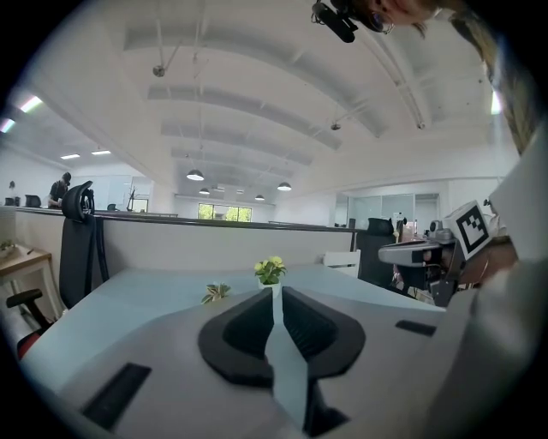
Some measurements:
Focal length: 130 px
From where the camera stands, is the spot at (324,135) or the spot at (384,176) closer? Format: JSON
Answer:
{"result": "spot at (384,176)"}
I'd like the distance from the camera to the spot at (323,210). [centimetres] Format: JSON
Answer:
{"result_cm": 469}
the depth at the spot at (272,106)? [centimetres] Format: JSON
Answer:
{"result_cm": 265}
Roughly how far is the spot at (256,306) from the spot at (324,135) in the actual scene? [centimetres] Format: JSON
Answer:
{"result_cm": 460}
What's the range from the camera to the spot at (300,132)? [centimetres] Format: JSON
Answer:
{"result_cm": 331}
